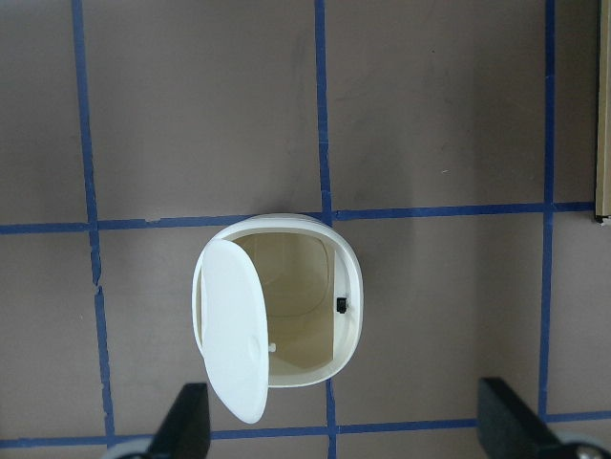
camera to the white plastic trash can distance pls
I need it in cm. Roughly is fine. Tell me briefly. Roughly 46 centimeters.
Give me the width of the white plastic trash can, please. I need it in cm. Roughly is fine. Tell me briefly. Roughly 14 centimeters.
